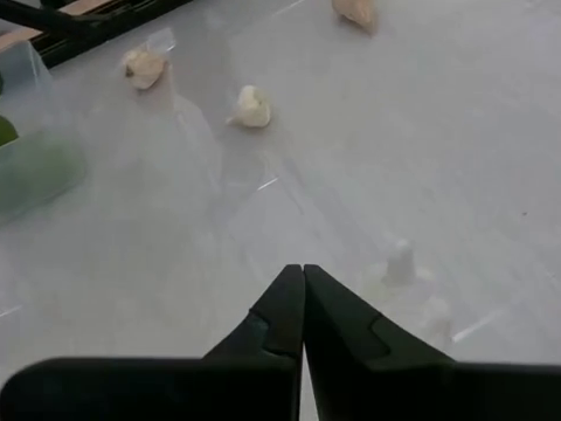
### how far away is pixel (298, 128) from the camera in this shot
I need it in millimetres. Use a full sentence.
From the lens, pixel (298, 128) is about 328 mm away.

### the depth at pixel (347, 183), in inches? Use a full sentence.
From where the picture was taken, pixel (347, 183) is about 11.2 in away.

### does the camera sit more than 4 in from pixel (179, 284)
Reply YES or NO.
YES

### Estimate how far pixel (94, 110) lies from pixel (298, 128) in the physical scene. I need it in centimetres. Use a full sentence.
The segment joining pixel (298, 128) and pixel (94, 110) has a length of 24.3 cm.

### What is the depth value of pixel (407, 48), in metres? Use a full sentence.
Pixel (407, 48) appears at a camera distance of 0.359 m.

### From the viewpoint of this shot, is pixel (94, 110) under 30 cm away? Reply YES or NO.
NO

